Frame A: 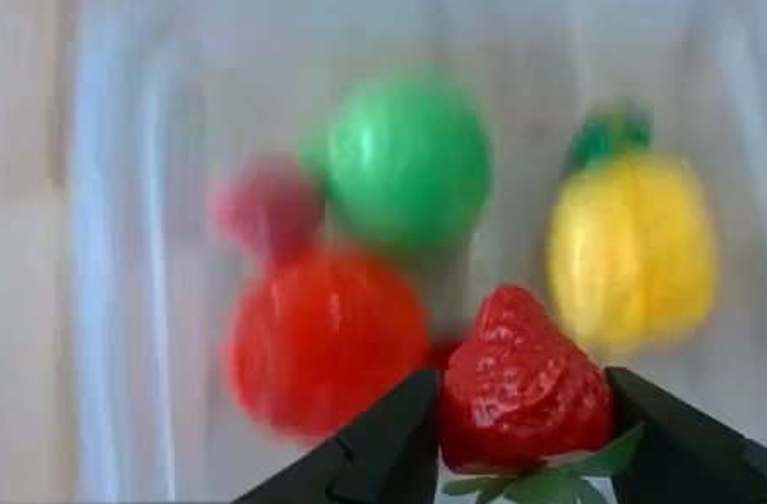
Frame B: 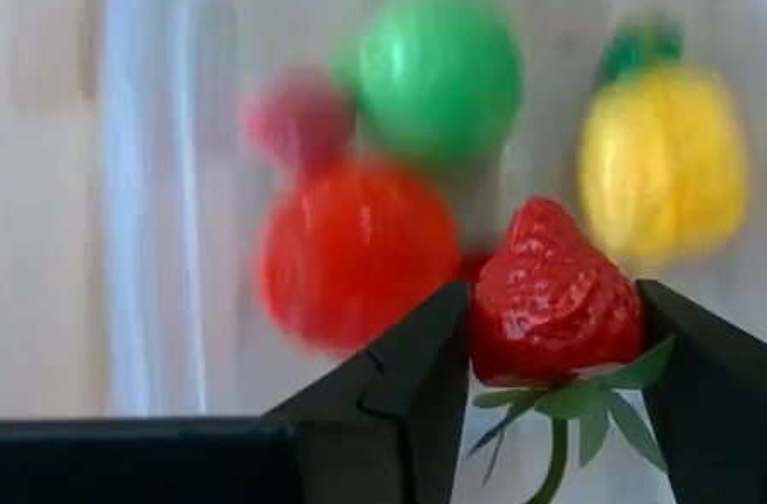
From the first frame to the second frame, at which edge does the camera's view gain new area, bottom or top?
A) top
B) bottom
B) bottom
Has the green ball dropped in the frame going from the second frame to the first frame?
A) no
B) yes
B) yes
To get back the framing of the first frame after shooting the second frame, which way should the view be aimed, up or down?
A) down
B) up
B) up
